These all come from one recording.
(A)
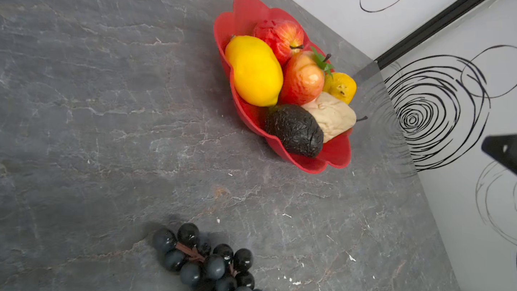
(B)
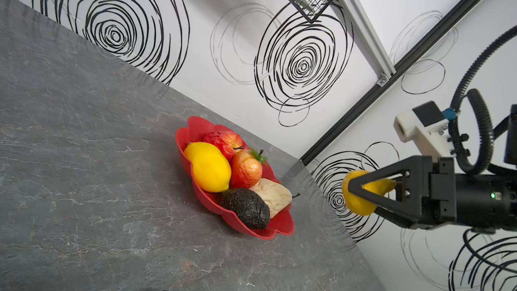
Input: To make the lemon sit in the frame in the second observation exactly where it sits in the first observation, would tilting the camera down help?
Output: yes
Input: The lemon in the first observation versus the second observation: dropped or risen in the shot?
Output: risen
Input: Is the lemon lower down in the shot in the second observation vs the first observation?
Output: yes
